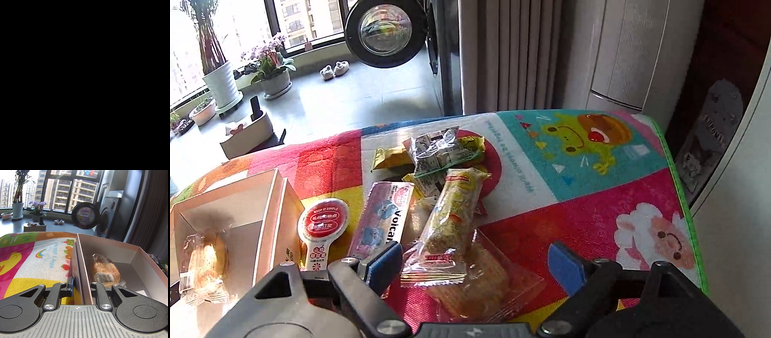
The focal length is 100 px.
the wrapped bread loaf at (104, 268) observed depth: 18 cm
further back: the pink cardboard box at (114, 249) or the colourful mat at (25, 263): the pink cardboard box
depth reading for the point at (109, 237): 125 cm
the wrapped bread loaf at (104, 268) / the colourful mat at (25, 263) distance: 19 cm
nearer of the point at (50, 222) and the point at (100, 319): the point at (100, 319)
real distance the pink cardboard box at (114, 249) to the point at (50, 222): 212 cm
